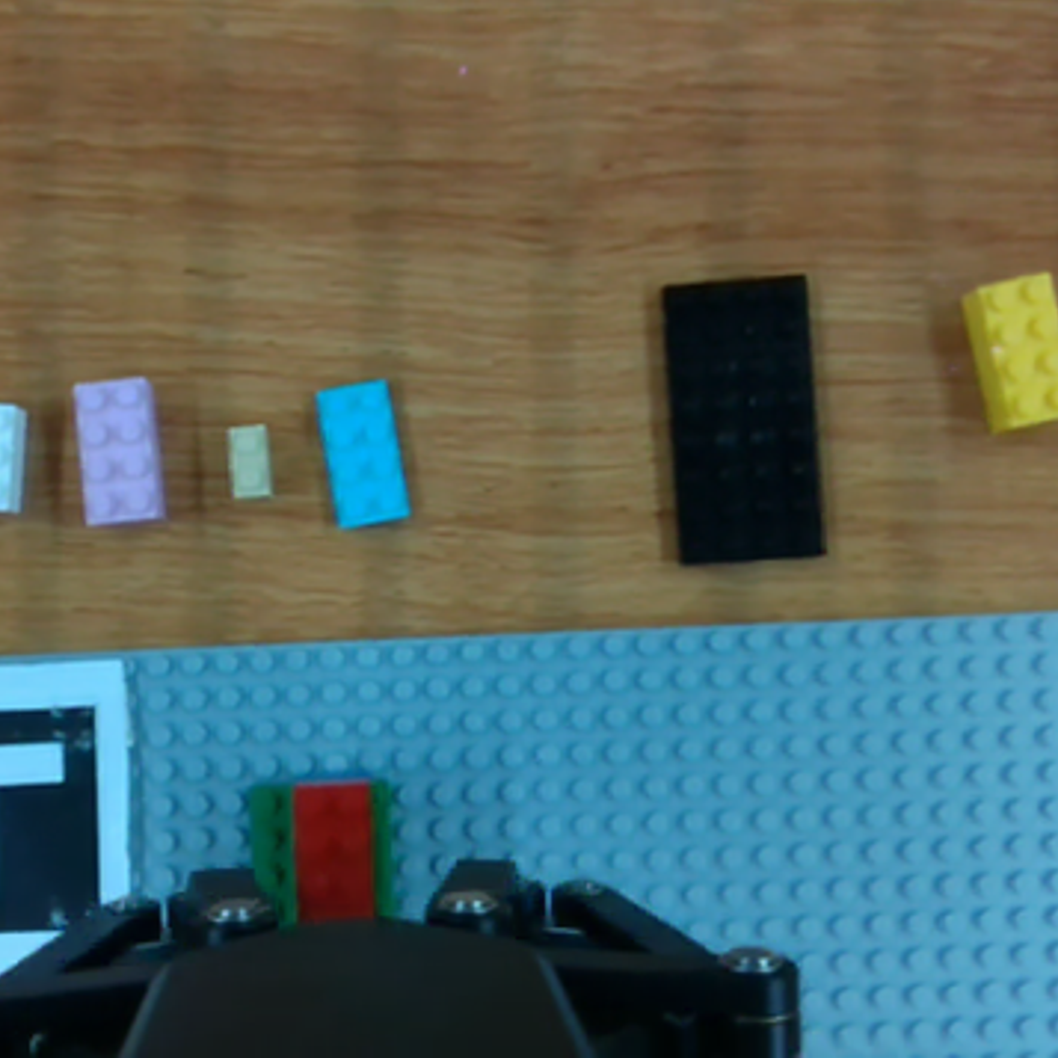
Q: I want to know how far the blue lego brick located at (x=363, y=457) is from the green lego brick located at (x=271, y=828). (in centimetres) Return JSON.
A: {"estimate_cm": 8.6}
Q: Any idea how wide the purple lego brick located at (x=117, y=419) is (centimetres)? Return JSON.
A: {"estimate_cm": 1.7}
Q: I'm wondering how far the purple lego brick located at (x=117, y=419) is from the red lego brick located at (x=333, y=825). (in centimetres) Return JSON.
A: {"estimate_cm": 10.2}
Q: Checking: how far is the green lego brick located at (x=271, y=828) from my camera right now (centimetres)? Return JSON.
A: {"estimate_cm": 30.2}
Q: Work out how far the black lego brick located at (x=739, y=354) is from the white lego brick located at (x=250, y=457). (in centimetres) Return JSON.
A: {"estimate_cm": 11.4}
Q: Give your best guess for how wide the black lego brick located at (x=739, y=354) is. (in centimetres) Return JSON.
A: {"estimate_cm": 3.2}
